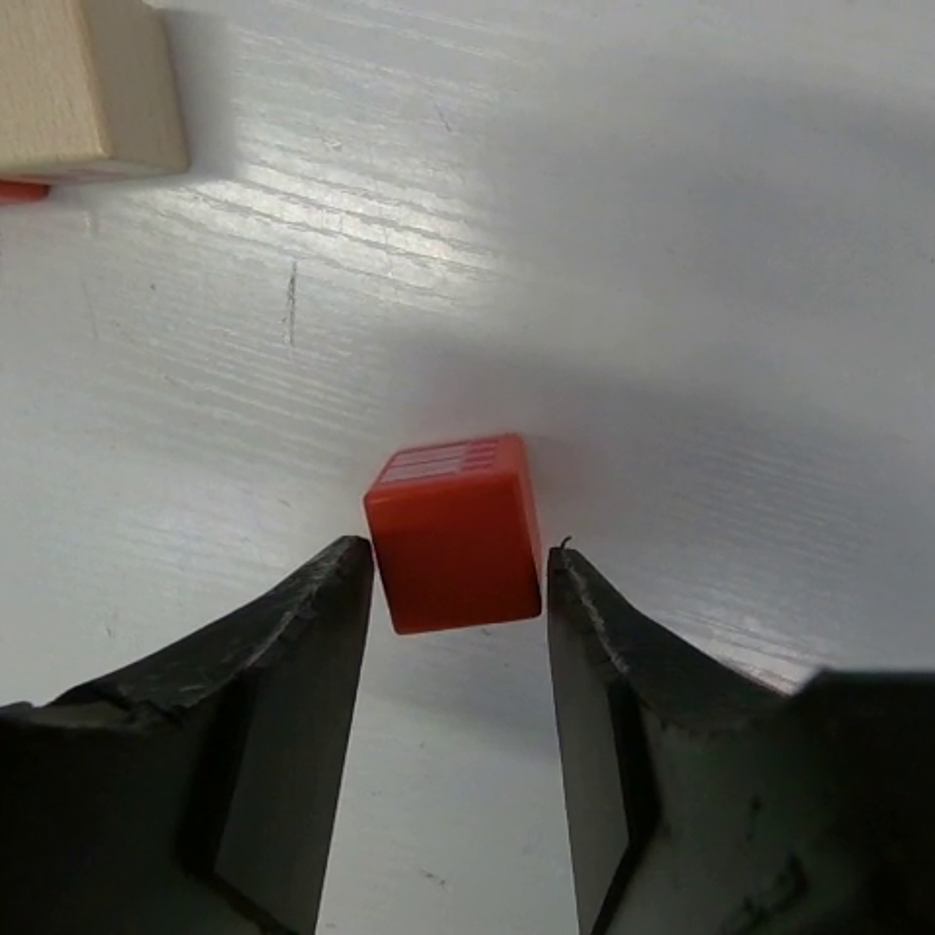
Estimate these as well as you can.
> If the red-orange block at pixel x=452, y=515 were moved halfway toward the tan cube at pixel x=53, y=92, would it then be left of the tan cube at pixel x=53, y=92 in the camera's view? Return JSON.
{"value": "no"}
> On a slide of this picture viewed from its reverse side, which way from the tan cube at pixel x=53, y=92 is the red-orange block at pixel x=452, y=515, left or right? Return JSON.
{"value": "left"}
